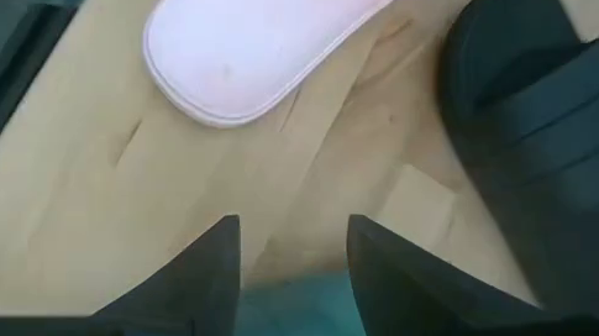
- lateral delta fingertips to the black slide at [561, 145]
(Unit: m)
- Looks like 0.14 m right.
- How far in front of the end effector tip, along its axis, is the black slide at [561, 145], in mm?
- 95 mm or so.
